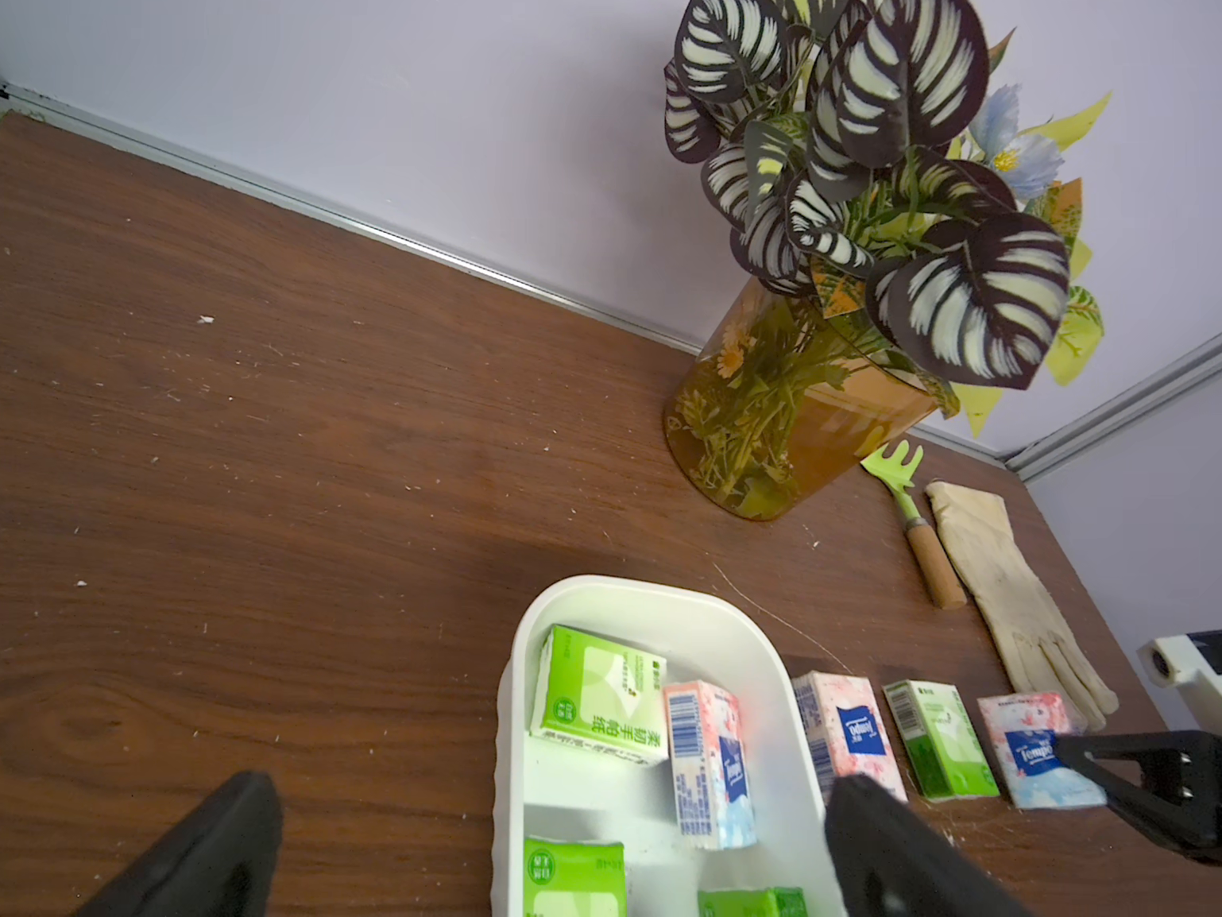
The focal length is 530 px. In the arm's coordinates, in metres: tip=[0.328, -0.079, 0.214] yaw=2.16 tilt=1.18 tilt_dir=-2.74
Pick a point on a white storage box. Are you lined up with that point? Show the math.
White storage box: pixel (566, 792)
Going straight down, the gripper lands at: (384, 877)
Offset right in the image ≈ 0.088 m
Offset up in the image ≈ 0.038 m
Image right, in the arm's axes = (cos(yaw), sin(yaw)) = (cos(2.16), sin(2.16)) = (-0.556, 0.831)
Image up, in the arm's axes = (-sin(yaw), cos(yaw)) = (-0.831, -0.556)
Move = offset right × image right + offset up × image up = 0.088 × (-0.556, 0.831) + 0.038 × (-0.831, -0.556) = (-0.081, 0.052) m
Goal = tip + move = (0.328, -0.079) + (-0.081, 0.052) = (0.247, -0.027) m
Length of the move = √((-0.081)² + 0.052²) = 0.096 m
Lined up (within 0.02 m)? 0.096 ≥ 0.02, so no
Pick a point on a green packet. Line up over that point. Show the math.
Green packet: pixel (597, 706)
Going straight down, the gripper lands at: (384, 877)
Offset right in the image ≈ 0.092 m
Offset up in the image ≈ 0.071 m
Image right, in the arm's axes = (cos(yaw), sin(yaw)) = (cos(2.16), sin(2.16)) = (-0.556, 0.831)
Image up, in the arm's axes = (-sin(yaw), cos(yaw)) = (-0.831, -0.556)
Move = offset right × image right + offset up × image up = 0.092 × (-0.556, 0.831) + 0.071 × (-0.831, -0.556) = (-0.110, 0.037) m
Goal = tip + move = (0.328, -0.079) + (-0.110, 0.037) = (0.218, -0.042) m
Length of the move = √((-0.110)² + 0.037²) = 0.116 m
Lined up before the move (within 0.02 m)? 0.116 ≥ 0.02, so no
